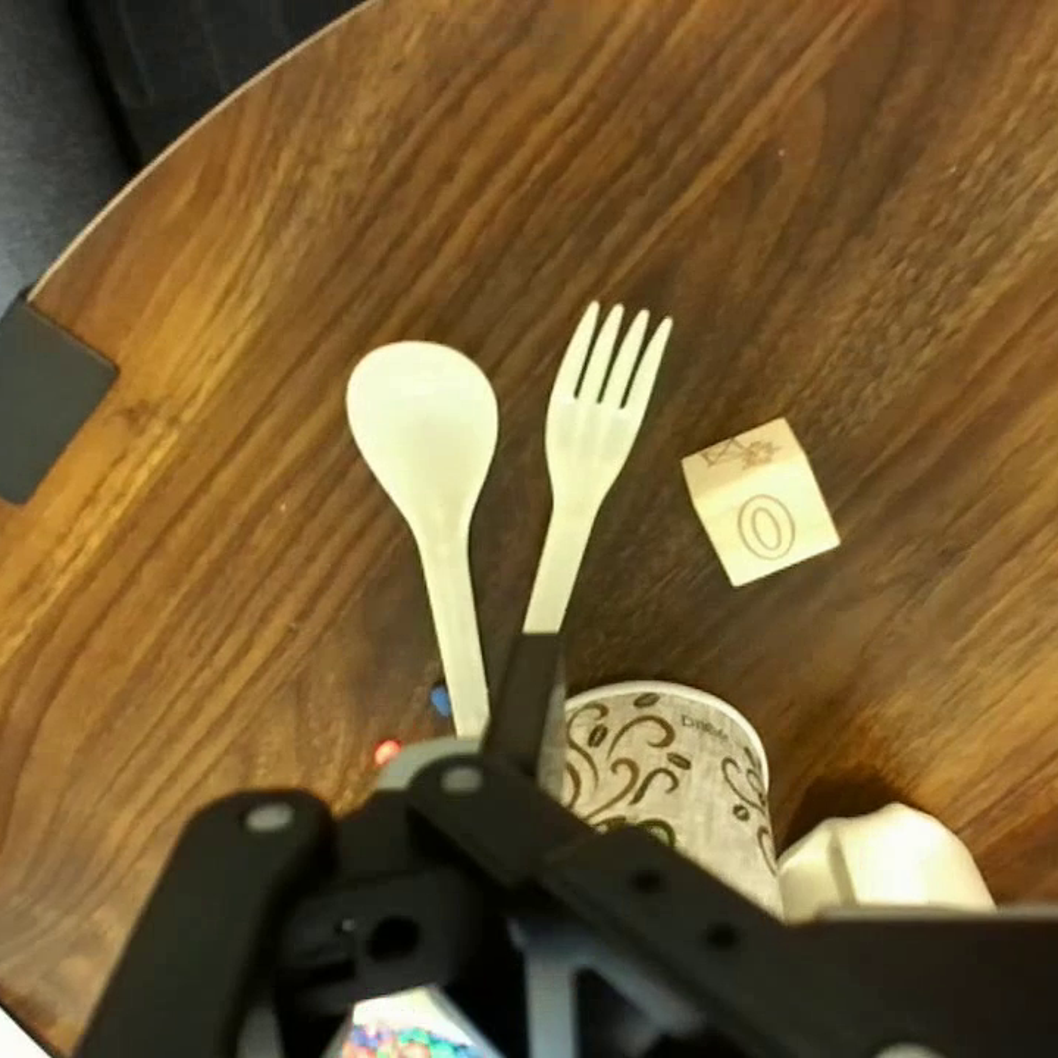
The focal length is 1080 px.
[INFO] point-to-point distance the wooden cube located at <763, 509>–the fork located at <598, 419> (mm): 49
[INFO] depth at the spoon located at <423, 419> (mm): 274
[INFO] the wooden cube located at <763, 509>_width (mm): 31
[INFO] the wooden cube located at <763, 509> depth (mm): 274
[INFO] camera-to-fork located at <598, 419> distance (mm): 283
